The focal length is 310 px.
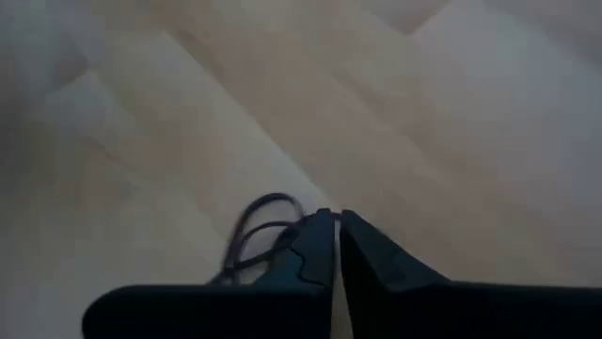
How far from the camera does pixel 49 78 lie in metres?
0.167

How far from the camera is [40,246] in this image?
5.12 inches

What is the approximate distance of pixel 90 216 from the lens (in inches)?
5.24

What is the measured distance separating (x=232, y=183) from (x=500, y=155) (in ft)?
0.369

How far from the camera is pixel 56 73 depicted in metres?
0.167

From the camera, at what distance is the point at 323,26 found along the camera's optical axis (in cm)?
16.0

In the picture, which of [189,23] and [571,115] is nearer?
[571,115]

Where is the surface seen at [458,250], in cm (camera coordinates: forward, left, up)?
(11.3, -5.7, -3.0)

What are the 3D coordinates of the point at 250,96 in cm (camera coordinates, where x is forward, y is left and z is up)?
(14.8, 2.6, 3.6)

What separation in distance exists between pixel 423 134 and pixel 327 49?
0.211ft

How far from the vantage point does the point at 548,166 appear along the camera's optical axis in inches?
4.76

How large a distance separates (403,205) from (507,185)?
4.2cm

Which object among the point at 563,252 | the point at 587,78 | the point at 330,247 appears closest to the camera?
the point at 330,247

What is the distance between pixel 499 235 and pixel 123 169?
0.527ft

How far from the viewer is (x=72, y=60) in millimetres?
170

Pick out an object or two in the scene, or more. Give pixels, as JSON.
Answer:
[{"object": "black rubber band", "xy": [281, 224]}]

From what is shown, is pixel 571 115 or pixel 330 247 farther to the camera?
pixel 571 115

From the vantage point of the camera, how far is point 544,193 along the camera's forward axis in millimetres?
117
